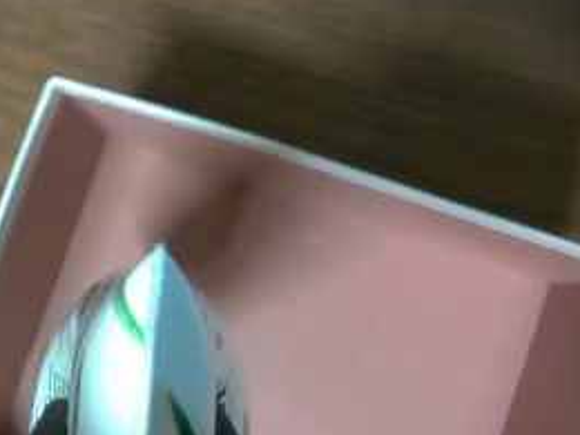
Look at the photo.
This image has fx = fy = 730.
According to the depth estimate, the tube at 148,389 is 7.1cm from the camera.
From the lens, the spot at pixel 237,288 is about 30.4cm away.
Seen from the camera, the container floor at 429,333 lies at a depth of 30.6cm.
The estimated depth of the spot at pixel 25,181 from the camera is 21.3cm.
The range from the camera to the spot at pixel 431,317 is 30.7cm.
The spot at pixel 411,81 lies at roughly 31.6cm from the camera.
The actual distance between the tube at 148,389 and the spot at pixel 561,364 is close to 23.4cm.
